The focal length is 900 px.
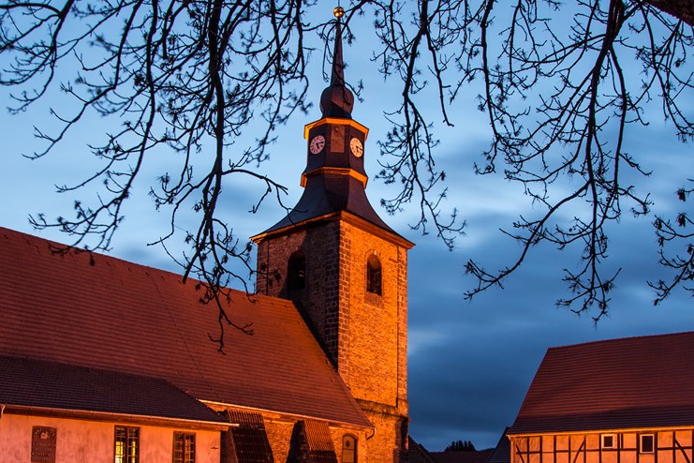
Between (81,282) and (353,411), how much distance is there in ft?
30.6

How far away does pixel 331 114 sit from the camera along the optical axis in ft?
105

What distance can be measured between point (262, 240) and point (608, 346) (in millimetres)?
15977

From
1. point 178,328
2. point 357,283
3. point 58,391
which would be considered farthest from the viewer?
point 357,283

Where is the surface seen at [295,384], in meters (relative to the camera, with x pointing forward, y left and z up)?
(26.44, 1.52, -4.52)

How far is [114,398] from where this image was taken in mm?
19736

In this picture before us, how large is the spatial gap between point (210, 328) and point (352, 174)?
8517 mm

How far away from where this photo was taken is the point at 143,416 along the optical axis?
19383mm

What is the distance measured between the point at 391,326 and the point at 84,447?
590 inches

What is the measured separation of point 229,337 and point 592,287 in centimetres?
2038

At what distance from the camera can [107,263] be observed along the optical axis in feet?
83.3

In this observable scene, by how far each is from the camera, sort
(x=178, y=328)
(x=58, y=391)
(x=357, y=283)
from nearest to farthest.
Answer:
(x=58, y=391), (x=178, y=328), (x=357, y=283)

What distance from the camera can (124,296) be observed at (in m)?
24.6

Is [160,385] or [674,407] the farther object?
[674,407]

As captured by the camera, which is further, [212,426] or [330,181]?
[330,181]

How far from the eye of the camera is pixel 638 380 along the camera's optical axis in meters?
35.6

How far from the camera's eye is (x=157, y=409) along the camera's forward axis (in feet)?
66.2

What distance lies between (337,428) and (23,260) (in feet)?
34.0

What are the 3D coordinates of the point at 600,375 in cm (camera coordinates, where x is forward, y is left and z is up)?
(3682, -1045, -592)

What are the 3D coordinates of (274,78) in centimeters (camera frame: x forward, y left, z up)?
(605, 48, 101)

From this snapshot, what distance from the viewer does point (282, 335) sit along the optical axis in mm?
28392

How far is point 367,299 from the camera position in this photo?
101ft

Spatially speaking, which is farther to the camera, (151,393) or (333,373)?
(333,373)
